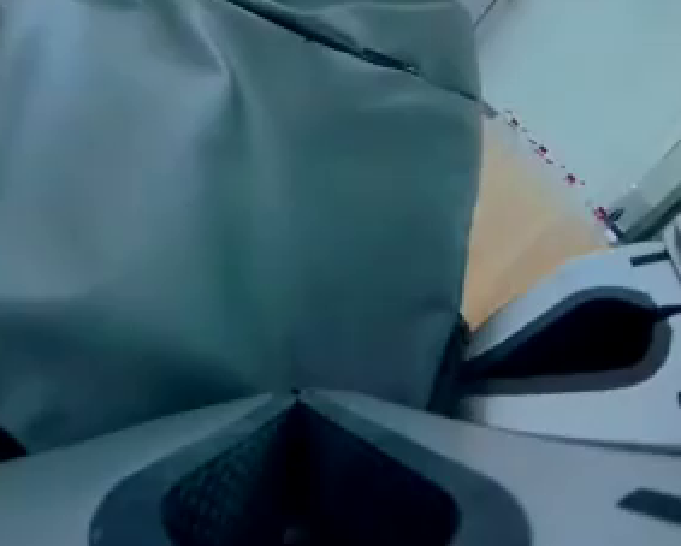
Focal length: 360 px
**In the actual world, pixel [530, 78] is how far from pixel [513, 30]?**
34.5 centimetres.

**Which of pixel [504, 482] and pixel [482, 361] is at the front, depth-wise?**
Pixel [504, 482].

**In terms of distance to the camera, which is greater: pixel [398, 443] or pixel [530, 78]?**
Pixel [530, 78].

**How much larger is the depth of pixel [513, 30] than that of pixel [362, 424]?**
190.4 centimetres.

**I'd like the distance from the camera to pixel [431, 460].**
7.4 centimetres.

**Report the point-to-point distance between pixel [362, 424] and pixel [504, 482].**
3.7 centimetres.

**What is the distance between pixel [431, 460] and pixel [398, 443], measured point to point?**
0.9 centimetres.

